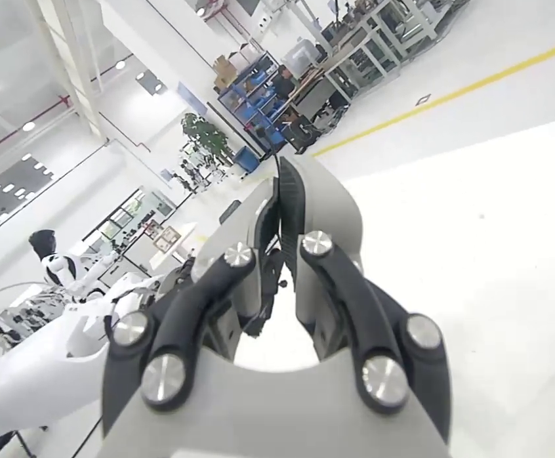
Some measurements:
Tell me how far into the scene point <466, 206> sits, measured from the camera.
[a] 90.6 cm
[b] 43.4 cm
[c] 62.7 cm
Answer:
b
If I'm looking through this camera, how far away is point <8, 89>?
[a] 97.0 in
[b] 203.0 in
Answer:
b
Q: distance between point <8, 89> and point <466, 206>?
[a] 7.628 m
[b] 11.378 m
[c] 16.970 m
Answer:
a
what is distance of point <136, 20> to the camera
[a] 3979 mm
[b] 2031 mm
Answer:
a
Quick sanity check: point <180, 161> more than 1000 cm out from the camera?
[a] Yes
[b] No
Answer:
b
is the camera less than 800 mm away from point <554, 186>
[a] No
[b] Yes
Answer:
b
